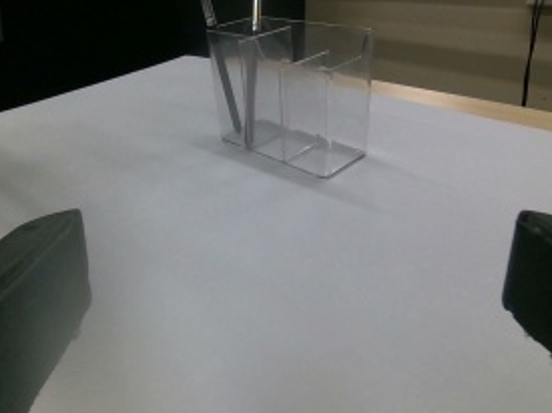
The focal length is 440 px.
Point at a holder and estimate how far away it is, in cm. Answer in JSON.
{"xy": [294, 97], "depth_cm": 31.4}
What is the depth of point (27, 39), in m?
0.819
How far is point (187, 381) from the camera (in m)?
0.192
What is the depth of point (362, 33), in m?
0.313
